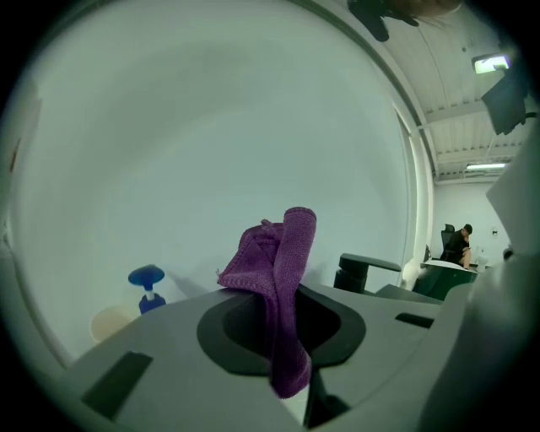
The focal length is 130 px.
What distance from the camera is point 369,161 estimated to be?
0.298m

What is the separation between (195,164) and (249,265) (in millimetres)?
142

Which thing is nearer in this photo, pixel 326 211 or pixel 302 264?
pixel 302 264

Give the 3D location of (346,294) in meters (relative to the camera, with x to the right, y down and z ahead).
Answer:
(0.047, 0.050, 0.066)

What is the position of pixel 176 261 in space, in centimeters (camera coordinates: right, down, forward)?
(-12.2, 5.7, 13.6)

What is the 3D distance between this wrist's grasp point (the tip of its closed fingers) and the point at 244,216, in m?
0.093

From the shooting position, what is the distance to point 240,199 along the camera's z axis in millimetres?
168

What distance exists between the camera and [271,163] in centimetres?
18.4

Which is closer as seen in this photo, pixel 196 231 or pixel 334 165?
pixel 196 231

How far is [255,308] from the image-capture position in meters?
0.076

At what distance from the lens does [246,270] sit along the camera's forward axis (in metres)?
0.096

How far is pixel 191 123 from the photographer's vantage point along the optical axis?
0.136 metres

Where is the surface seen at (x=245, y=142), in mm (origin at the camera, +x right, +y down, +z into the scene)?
(-39, -108, 167)

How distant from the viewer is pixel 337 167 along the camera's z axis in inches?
9.50

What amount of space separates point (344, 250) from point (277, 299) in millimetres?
238

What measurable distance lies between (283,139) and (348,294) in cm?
21.8

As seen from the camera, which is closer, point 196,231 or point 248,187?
point 196,231

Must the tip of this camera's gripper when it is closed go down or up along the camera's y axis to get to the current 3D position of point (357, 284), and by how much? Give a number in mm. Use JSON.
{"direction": "down", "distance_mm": 51}

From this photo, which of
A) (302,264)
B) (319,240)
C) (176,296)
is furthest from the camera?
(319,240)

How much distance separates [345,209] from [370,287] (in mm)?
300

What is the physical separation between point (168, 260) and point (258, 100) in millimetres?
278

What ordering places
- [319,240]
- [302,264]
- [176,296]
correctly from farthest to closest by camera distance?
[319,240], [176,296], [302,264]

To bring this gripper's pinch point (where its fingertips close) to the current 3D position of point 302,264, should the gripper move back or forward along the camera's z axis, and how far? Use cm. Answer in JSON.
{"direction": "back", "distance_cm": 2.2}

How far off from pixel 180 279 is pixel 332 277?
27.4 centimetres

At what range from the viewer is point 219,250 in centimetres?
15.8

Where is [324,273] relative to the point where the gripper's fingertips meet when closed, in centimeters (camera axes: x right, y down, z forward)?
(9.6, 6.2, 12.3)

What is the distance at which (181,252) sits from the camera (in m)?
0.139
